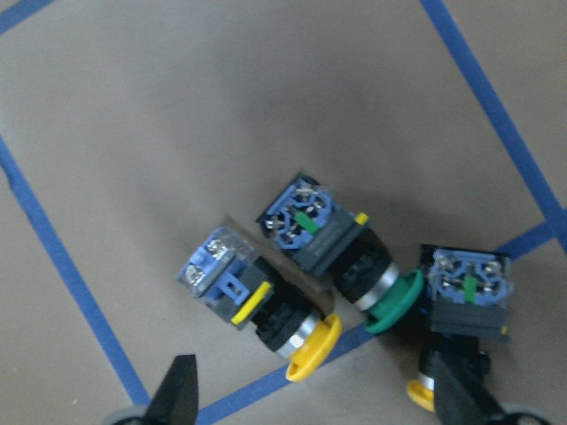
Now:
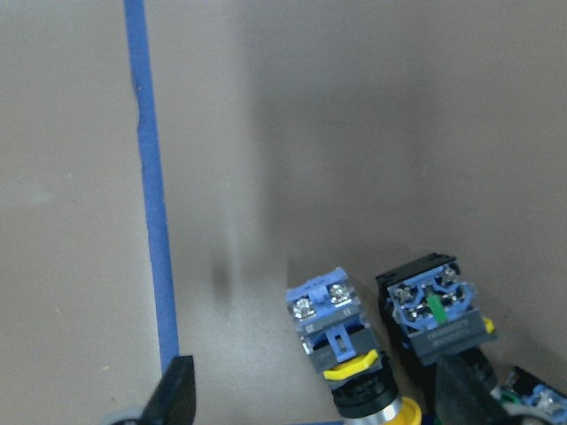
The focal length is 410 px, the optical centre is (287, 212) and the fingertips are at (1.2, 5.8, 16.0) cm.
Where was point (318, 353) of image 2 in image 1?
[219, 305]
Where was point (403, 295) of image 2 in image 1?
[274, 224]
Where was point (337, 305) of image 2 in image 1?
[218, 257]
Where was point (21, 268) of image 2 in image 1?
out of view
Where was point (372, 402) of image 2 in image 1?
[286, 327]
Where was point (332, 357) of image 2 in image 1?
[231, 303]
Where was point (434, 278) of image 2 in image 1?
[292, 198]
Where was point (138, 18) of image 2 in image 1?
out of view
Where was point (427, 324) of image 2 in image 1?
[304, 240]
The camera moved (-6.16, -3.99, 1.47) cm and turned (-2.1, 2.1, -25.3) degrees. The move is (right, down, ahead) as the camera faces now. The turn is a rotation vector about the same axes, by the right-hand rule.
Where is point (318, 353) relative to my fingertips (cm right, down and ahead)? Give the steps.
Match in image 1: (219, 305)
Lens distortion: small
With the camera's turn undone = (219, 305) rotated by (2.1, -2.1, 25.3) degrees = (174, 249)
Parallax in x = 174 − 318 = -144 px
Pixels from centre = 174 − 287 = -113 px
Depth = (focal length × move right − pixels from centre × move ahead) / parallax = (410 × (-6.16) − (-113) × 1.47) / (-144) = (-2525.6 − (-166.11)) / (-144) = -2359.49 / (-144) = 16.4 cm
Right of the camera = (x − centre x) × depth / focal length = (318 − 287) × 16.4 / 410 = 1.2 cm
Down from the camera = (y − centre y) × depth / focal length = (353 − 212) × 16.4 / 410 = 5.6 cm
From the fingertips = (right, down, depth) − fingertips = (1.2, 5.6, 16.4) − (1.2, 5.8, 16.0) = (0.0, -0.2, 0.4) cm
Would closing now pinch that exact spot? yes
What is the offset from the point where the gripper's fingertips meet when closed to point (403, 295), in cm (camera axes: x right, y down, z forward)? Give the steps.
Match in image 1: (274, 224)
Lens distortion: small
With the camera's turn undone = (274, 224) rotated by (2.1, -2.1, 25.3) degrees = (259, 199)
Parallax in x = 259 − 403 = -144 px
Pixels from centre = 259 − 287 = -28 px
Depth = (focal length × move right − pixels from centre × move ahead) / parallax = (410 × (-6.16) − (-28) × 1.47) / (-144) = (-2525.6 − (-41.16)) / (-144) = -2484.44 / (-144) = 17.3 cm
Right of the camera = (x − centre x) × depth / focal length = (403 − 287) × 17.3 / 410 = 4.9 cm
Down from the camera = (y − centre y) × depth / focal length = (295 − 212) × 17.3 / 410 = 3.5 cm
From the fingertips = (right, down, depth) − fingertips = (4.9, 3.5, 17.3) − (1.2, 5.8, 16.0) = (3.7, -2.3, 1.3) cm
Would closing now pinch that exact spot? no
